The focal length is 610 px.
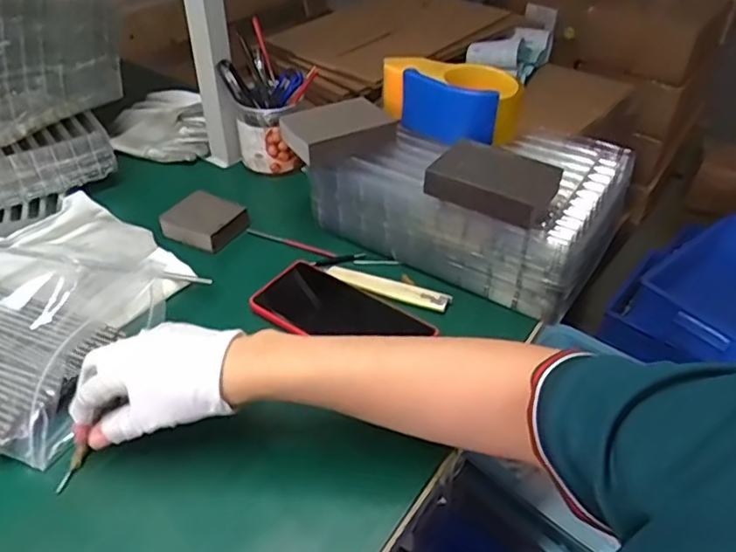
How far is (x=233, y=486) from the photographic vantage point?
451 mm

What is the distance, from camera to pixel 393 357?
39.2cm

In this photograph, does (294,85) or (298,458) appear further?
(294,85)

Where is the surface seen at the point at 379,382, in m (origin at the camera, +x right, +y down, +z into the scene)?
(0.008, 0.069, 0.391)

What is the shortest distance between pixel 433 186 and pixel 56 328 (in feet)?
1.13

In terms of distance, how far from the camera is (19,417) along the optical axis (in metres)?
0.44

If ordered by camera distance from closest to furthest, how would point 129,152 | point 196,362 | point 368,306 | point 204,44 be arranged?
point 196,362, point 368,306, point 204,44, point 129,152

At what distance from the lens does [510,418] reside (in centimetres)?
37.3

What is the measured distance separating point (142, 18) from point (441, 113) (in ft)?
4.81

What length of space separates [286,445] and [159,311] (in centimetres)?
16.1

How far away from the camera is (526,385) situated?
37.1cm

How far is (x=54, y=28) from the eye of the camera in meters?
0.63

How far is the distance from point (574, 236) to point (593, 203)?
5.5 cm

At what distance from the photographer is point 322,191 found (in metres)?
0.62

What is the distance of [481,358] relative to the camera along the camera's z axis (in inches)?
15.17

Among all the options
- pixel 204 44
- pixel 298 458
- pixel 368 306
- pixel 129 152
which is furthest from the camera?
pixel 129 152

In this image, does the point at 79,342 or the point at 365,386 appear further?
the point at 79,342

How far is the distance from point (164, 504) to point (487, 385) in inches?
9.69

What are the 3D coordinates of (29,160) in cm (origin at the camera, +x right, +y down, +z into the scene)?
(-35.8, -12.3, 64.3)

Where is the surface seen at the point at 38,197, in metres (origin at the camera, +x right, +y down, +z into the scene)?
(-0.357, -0.085, 0.659)

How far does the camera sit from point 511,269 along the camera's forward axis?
0.55 meters

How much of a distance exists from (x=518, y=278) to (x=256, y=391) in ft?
0.87

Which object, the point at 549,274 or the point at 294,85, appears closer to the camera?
the point at 549,274
